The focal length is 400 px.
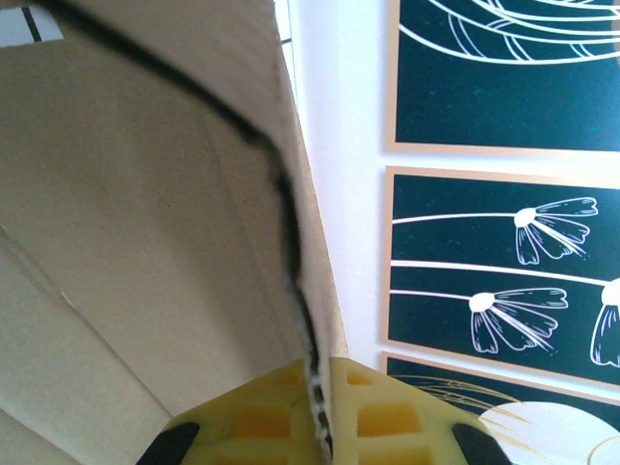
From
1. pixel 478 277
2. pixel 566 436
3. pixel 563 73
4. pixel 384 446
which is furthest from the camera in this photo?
pixel 566 436

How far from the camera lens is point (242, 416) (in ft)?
0.23

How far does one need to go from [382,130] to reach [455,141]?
3.47 inches

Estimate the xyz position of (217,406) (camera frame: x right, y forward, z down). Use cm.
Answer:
(-1.7, 7.0, 3.1)

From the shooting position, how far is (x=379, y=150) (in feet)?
1.67

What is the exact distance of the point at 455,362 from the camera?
0.65m

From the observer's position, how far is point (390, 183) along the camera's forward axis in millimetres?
526

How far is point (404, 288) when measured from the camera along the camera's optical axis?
607mm

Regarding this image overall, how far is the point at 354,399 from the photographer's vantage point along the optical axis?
0.07 meters

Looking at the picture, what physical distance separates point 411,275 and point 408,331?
0.12m

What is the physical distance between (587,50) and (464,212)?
0.697ft

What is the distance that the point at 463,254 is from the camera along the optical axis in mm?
545

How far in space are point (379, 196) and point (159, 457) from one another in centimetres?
50.6

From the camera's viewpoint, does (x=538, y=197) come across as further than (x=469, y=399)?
No

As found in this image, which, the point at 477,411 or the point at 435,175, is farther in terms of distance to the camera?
the point at 477,411

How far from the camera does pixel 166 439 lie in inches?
2.38

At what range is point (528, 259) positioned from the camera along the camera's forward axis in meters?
0.52

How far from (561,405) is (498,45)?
0.56 m

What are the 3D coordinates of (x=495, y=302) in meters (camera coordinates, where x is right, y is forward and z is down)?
(0.269, 0.567, 0.101)

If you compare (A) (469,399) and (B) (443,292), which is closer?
(B) (443,292)

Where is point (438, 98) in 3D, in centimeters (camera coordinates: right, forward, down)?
(14.7, 45.3, -15.5)

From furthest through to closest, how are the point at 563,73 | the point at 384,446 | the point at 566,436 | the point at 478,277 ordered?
1. the point at 566,436
2. the point at 478,277
3. the point at 563,73
4. the point at 384,446

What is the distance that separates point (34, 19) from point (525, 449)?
34.87 inches
